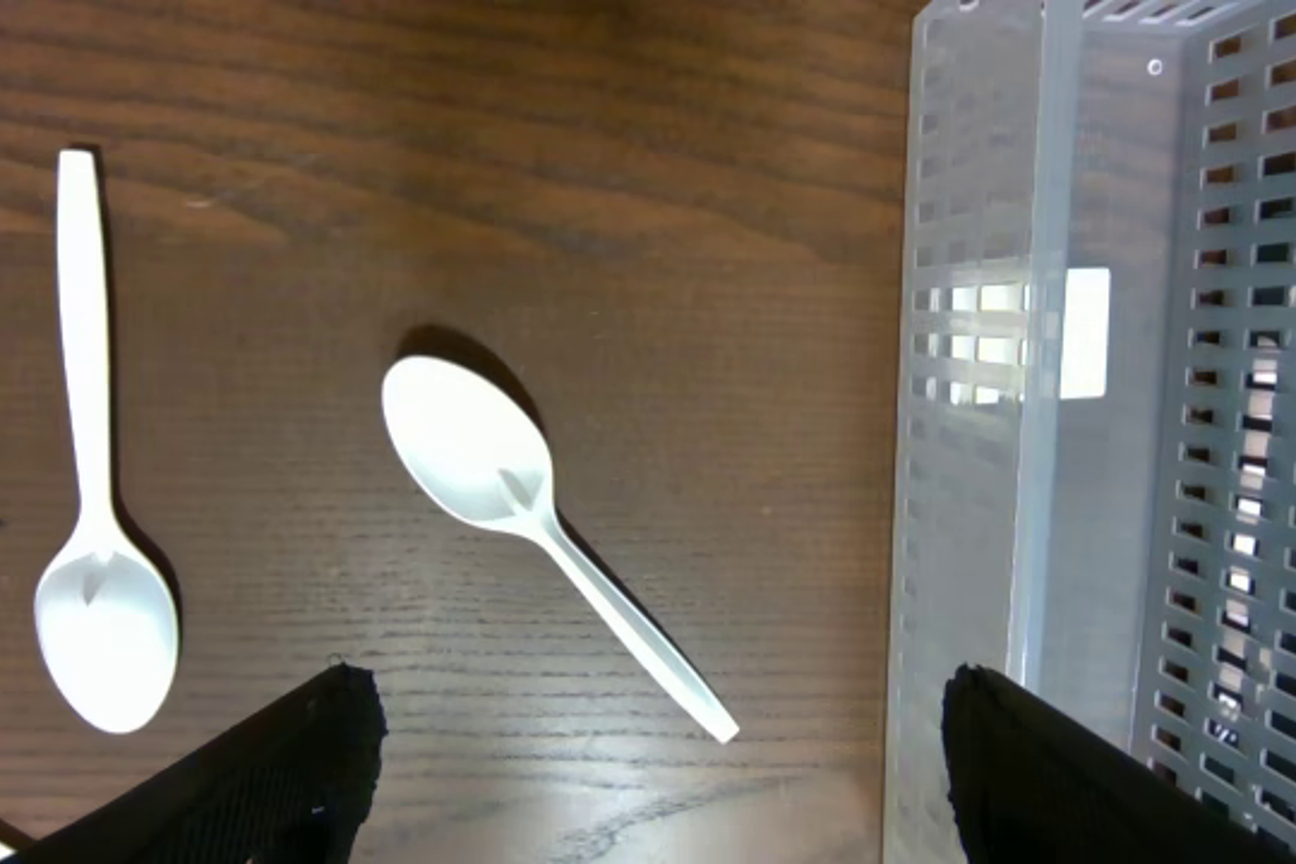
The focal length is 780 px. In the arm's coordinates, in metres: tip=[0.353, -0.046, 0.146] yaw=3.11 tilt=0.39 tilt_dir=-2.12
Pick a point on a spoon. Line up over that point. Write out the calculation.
Spoon: pixel (469, 442)
Going straight down, the gripper lands at: (552, 484)
Gap right in the image: about -0.024 m
Gap up in the image: about 0.013 m
Image right, in the arm's axes = (cos(yaw), sin(yaw)) = (cos(3.11), sin(3.11)) = (-1.000, 0.032)
Image up, in the arm's axes = (-sin(yaw), cos(yaw)) = (-0.032, -1.000)
Move = gap right * image right + gap up * image up = -0.024 * (-1.000, 0.032) + 0.013 * (-0.032, -1.000) = (0.024, -0.014) m
Target = tip + move = (0.353, -0.046) + (0.024, -0.014) = (0.377, -0.060) m
Length of the move = sqrt(0.024^2 + (-0.014)^2) = 0.028 m
Lined up before moving (within 0.02 m)? 0.028 >= 0.02, so no
